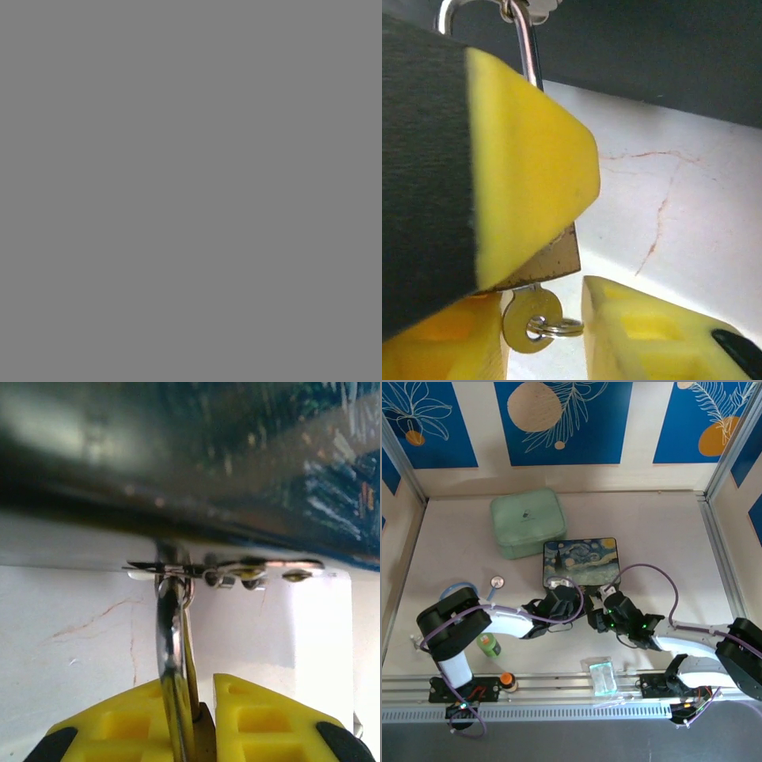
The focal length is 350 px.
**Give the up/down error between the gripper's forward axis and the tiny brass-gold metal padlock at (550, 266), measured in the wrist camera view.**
0.7 inches up

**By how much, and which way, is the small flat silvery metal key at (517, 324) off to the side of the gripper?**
0.3 inches to the left

